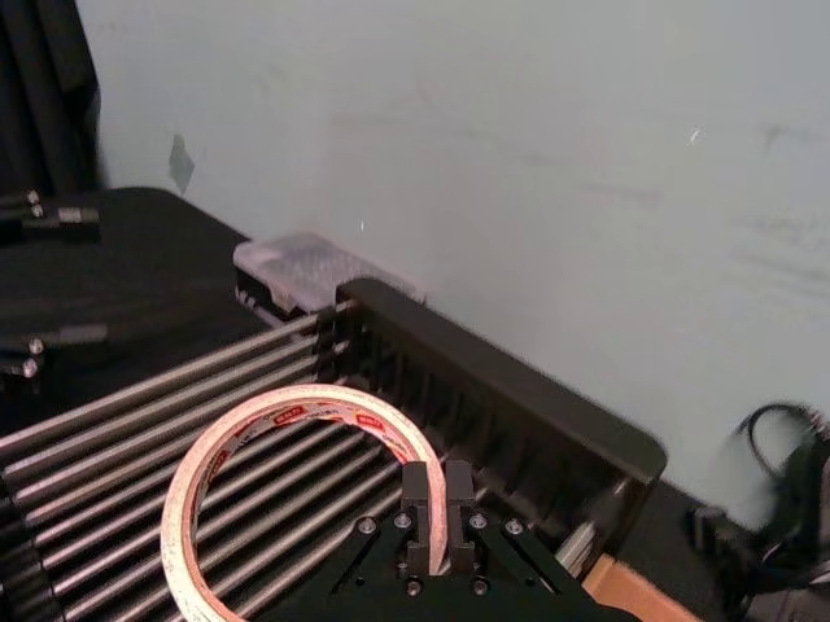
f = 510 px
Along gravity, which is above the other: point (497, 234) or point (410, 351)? Point (497, 234).
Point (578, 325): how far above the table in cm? Around 8 cm.
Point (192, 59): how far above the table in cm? Around 18 cm.
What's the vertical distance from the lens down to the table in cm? Around 25 cm.
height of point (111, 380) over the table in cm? Around 0 cm.
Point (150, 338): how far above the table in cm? Around 0 cm.
